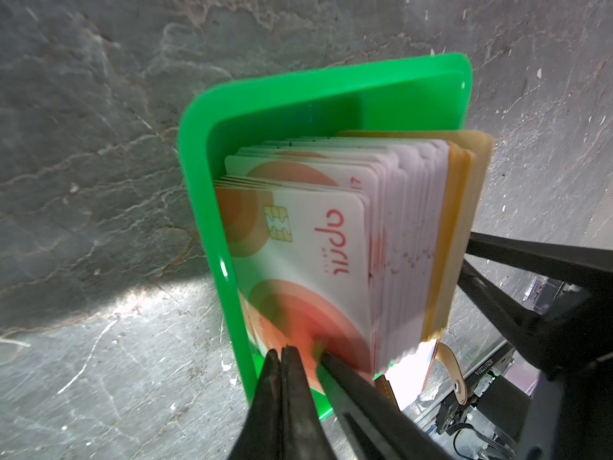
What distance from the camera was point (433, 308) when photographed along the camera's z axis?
0.111m

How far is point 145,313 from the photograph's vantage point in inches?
3.82

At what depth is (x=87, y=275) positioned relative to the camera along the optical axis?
0.081 metres

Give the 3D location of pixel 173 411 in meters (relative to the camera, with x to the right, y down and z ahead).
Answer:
(-0.065, 0.083, 0.124)

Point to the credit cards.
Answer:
(313, 246)

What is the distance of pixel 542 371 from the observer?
14.3 centimetres

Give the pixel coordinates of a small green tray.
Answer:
(313, 87)

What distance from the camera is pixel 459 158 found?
85 millimetres

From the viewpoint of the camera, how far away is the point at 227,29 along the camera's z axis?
0.077 meters

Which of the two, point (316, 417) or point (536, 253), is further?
point (536, 253)

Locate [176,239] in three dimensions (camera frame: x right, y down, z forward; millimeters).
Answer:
(-49, 3, 93)

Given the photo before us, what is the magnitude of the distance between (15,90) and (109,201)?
33 mm

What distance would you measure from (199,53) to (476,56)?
156mm

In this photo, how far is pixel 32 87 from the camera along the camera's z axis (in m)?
0.058

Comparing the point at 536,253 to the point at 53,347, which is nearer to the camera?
the point at 53,347

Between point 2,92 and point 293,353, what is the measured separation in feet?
0.345

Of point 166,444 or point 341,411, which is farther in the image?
point 166,444

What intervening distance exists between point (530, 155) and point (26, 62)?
0.328m

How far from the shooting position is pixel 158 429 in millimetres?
123
